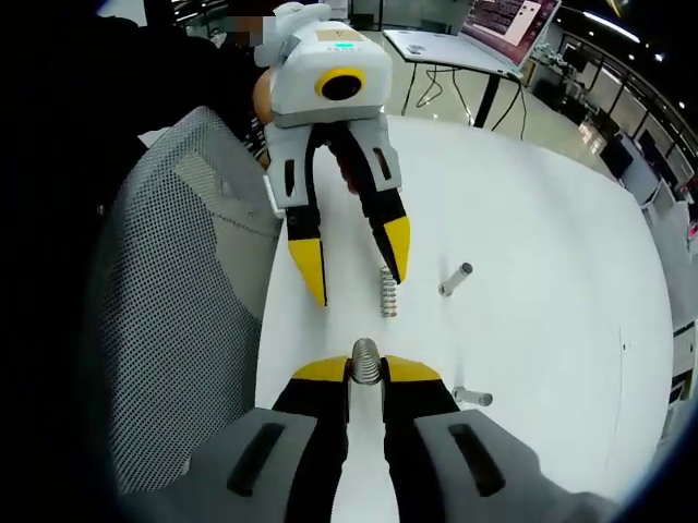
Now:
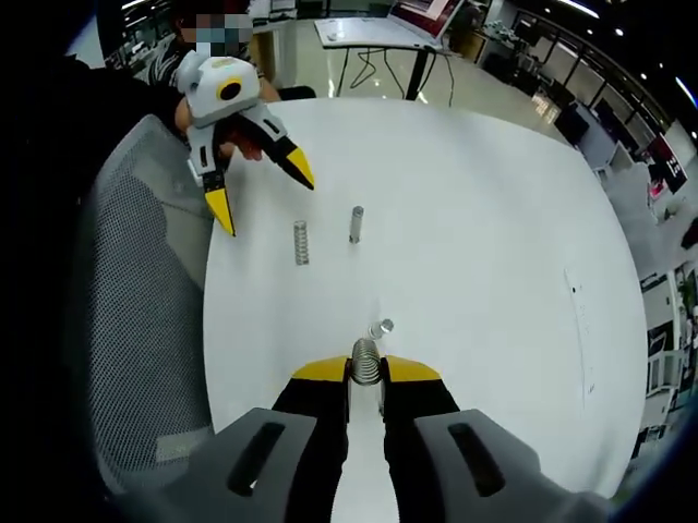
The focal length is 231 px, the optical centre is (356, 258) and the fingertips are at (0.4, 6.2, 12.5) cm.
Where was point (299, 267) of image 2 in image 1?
[384, 319]
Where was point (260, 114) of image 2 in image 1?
[374, 138]
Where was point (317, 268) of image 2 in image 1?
[404, 322]
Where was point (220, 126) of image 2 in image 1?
[316, 137]
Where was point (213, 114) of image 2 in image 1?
[307, 114]
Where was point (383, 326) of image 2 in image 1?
[482, 400]
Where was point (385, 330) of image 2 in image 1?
[482, 405]
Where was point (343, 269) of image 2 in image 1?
[431, 326]
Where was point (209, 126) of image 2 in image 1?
[302, 129]
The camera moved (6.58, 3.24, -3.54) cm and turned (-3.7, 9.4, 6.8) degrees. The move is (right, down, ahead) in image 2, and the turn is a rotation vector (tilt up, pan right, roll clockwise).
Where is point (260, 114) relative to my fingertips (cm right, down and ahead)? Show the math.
In image 1: (374, 138)
Lens distortion: too large to triangulate
Depth by eye ≈ 20.3 cm
Right of the camera ≈ -10.6 cm
Down from the camera ≈ -15.9 cm
Offset = (right, down, depth) - fingertips = (-10.6, -15.9, 20.3) - (0.4, 6.2, 12.5) = (-11.0, -22.1, 7.8) cm
Would the fingertips close on that exact spot? no
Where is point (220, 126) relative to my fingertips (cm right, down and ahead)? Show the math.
In image 1: (316, 137)
Lens distortion: too large to triangulate
Depth by eye ≈ 18.9 cm
Right of the camera ≈ -14.7 cm
Down from the camera ≈ -14.3 cm
Offset = (right, down, depth) - fingertips = (-14.7, -14.3, 18.9) - (0.4, 6.2, 12.5) = (-15.1, -20.5, 6.4) cm
Would the fingertips close on that exact spot? no
